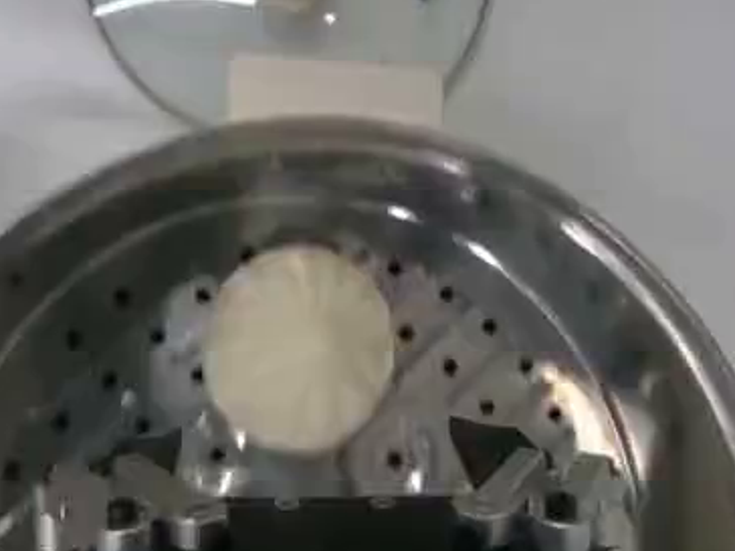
Say the depth of the spot at x=681, y=184. Roughly is fine. Answer: 483 mm
Say the depth of the spot at x=79, y=146. Roughly is fine. Answer: 411 mm
Say the depth of the spot at x=709, y=467. Roughly is fine. Answer: 225 mm
Say the depth of the spot at x=295, y=77. Roughly is fine. Answer: 233 mm
Say the depth of the spot at x=376, y=430. Roughly is fine. Answer: 269 mm
Say the depth of the spot at x=475, y=277. Roughly is fine. Answer: 286 mm
Quick one: depth of the spot at x=13, y=277? Roughly is fine. Answer: 196 mm
